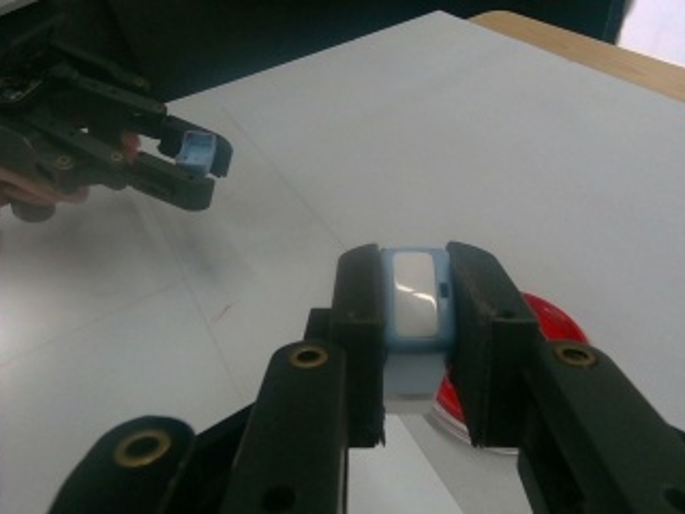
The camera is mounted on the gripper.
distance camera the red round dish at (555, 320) roughly 8.4 inches
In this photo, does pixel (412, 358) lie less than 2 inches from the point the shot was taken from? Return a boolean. false
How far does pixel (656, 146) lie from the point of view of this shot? roughly 12.4 inches
